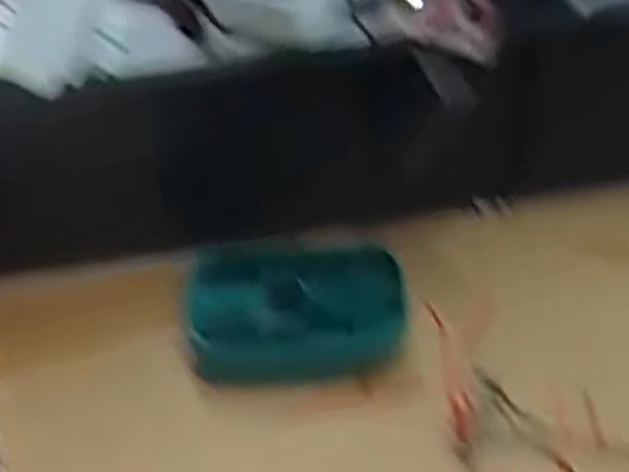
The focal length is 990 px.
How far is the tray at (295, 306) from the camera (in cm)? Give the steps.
Edge pixels: (184, 317), (408, 312)
True span: about 9.8 cm
Span in the image = sqrt((408 - 184)^2 + (317 - 312)^2) = 224 px
Distance = focal length * true span / span in the image = 990 * 9.8 / 224 = 43.3 cm
